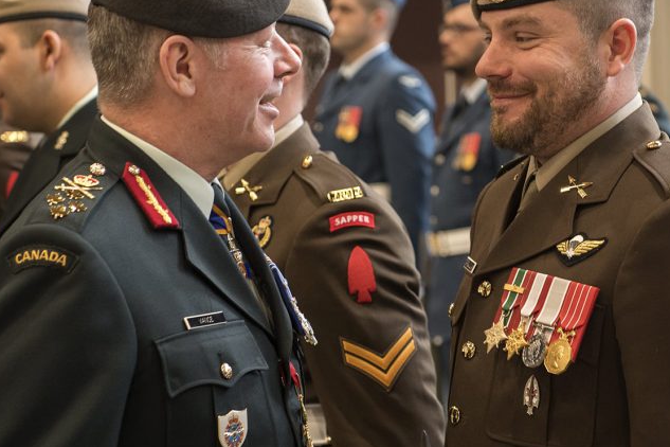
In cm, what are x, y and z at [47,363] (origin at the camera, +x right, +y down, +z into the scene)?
(-33, 16, 158)

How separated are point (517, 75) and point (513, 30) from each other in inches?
2.8

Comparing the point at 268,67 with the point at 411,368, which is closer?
the point at 268,67

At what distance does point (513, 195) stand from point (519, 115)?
0.19 metres

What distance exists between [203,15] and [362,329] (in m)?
0.88

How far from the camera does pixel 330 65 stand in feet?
34.5

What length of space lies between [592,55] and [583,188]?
0.21 meters

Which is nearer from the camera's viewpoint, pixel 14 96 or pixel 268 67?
pixel 268 67

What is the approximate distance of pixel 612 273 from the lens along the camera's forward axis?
1917mm

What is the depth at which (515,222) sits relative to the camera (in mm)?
2120

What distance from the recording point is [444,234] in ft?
19.4

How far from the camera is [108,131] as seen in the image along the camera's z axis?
71.7 inches

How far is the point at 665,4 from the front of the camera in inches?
363

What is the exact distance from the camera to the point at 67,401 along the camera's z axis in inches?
62.7

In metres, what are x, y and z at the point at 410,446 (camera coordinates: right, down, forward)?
(0.14, 0.41, 2.50)

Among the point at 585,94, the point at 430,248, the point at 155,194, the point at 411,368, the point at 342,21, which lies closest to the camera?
the point at 155,194

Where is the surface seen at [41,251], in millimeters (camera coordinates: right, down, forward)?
(-349, 33, 1625)

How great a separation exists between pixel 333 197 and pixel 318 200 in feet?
0.10

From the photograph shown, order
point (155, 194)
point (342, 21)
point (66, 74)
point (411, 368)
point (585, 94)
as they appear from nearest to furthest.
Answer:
point (155, 194) → point (585, 94) → point (411, 368) → point (66, 74) → point (342, 21)

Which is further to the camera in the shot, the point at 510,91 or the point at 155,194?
the point at 510,91

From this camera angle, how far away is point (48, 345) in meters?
1.58

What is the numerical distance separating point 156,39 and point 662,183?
74 centimetres

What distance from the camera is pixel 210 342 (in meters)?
1.69
